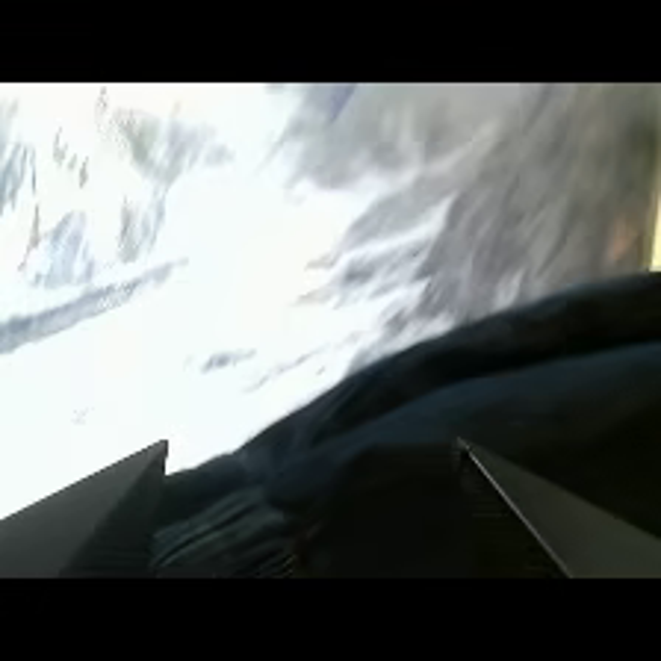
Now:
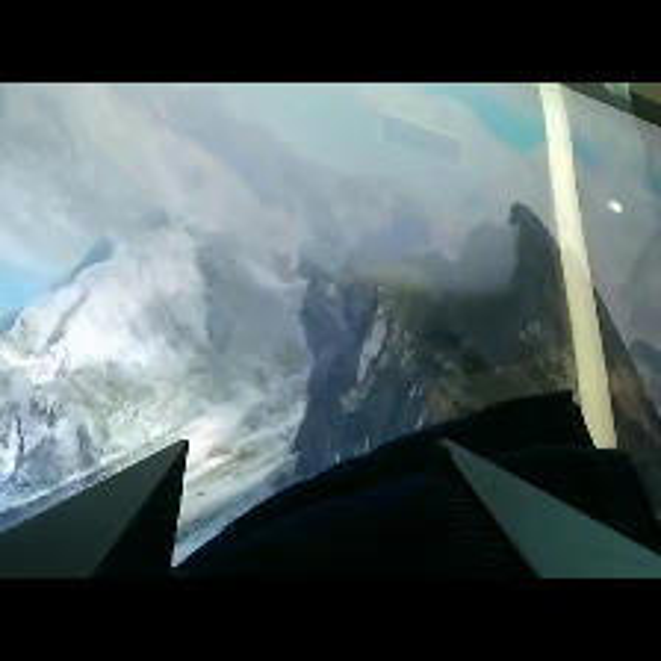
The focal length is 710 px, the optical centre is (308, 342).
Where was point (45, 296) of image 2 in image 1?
out of view
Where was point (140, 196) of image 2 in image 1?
out of view
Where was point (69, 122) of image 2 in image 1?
out of view
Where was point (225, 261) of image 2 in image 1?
out of view
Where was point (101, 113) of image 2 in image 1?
out of view
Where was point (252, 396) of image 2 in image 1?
[371, 191]
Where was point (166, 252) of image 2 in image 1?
out of view
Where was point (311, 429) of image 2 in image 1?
[447, 250]
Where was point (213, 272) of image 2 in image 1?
out of view
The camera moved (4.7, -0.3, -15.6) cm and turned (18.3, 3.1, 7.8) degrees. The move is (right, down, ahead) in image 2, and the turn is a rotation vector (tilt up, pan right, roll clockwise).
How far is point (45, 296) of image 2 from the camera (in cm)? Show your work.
Match in image 1: out of view, so can't triangulate
Depth by eye ≈ 47.3 cm
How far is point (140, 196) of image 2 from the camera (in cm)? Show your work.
Match in image 1: out of view, so can't triangulate
Depth by eye ≈ 53.7 cm
